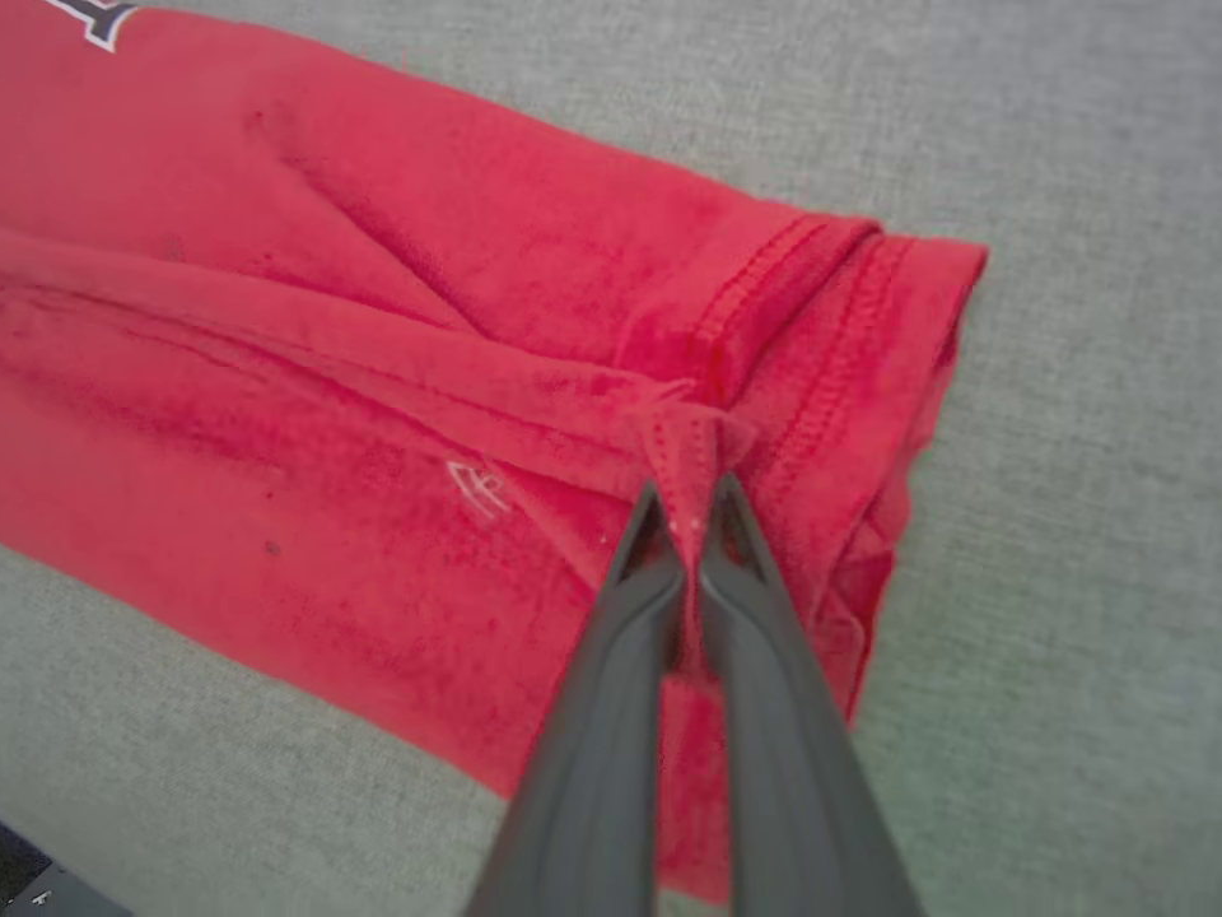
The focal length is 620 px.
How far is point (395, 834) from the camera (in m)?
0.126
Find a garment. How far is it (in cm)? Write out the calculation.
Location: (316, 329)
Edge pixels: (267, 673), (446, 88)
Size in the image = √((446 − 267)² + (673 − 88)²) = 612 px
Real size ≈ 14.2 cm
Distance = focal length × real size ÷ size in the image = 620 × 14.2 ÷ 612 = 14.4 cm
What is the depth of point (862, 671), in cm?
11.0
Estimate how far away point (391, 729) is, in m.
0.129
